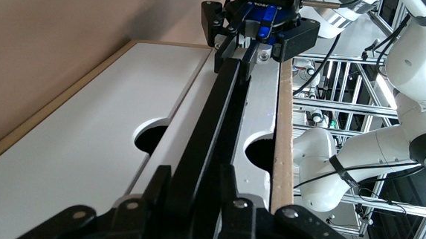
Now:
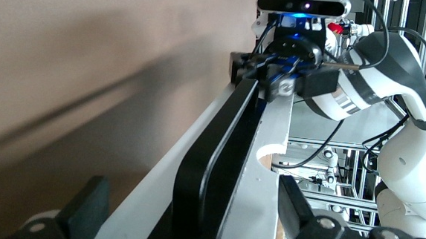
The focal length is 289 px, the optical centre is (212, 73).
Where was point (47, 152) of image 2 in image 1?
out of view
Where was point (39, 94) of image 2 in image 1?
out of view
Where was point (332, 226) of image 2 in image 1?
on the gripper
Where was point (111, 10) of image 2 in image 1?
out of view
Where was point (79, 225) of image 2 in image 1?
on the gripper
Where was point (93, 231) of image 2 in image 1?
on the gripper
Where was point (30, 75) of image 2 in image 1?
out of view
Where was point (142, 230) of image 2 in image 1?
out of view
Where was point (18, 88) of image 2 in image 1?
out of view
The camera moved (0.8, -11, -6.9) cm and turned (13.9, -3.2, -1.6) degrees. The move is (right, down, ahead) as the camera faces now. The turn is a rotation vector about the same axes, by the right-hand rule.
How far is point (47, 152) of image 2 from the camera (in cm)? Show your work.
Same point in image 1: out of view, so can't triangulate
Depth by eye ≈ 25.7 cm
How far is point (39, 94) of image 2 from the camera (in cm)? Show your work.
Same point in image 1: out of view, so can't triangulate
Depth by eye ≈ 24.4 cm
